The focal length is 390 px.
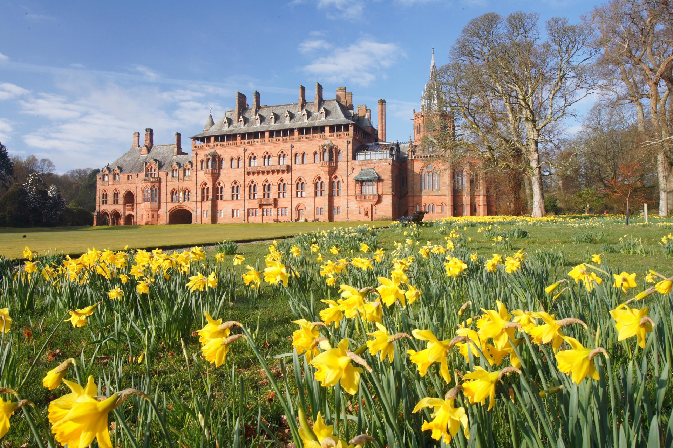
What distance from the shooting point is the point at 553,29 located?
21.7 meters

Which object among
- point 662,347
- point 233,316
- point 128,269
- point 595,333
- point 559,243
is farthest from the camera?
point 559,243

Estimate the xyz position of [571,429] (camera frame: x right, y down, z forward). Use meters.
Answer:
(0.67, 0.58, 1.11)

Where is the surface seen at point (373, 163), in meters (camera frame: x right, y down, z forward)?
(3.86, -6.34, 41.31)

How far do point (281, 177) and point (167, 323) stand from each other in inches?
1678

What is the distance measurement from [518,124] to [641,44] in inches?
301

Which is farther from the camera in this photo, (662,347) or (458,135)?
(458,135)

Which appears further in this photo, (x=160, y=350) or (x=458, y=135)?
(x=458, y=135)

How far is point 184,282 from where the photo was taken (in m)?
3.50

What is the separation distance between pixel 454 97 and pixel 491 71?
8.42ft

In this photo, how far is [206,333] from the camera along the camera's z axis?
1234 mm

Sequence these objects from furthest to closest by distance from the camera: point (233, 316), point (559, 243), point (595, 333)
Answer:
point (559, 243) → point (233, 316) → point (595, 333)

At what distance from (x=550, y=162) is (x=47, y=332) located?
24241 millimetres

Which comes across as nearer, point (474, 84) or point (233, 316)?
point (233, 316)

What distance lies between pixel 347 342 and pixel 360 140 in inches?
1787

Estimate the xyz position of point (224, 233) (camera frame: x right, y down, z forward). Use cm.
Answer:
(-537, 48, 1880)

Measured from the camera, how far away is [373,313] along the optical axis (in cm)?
136

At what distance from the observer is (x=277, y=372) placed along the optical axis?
2.57 meters

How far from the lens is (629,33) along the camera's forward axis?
2262 cm

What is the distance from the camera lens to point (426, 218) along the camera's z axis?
1660 inches

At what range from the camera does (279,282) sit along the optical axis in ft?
14.8

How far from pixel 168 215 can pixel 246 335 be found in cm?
5245

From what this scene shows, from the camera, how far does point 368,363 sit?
140cm
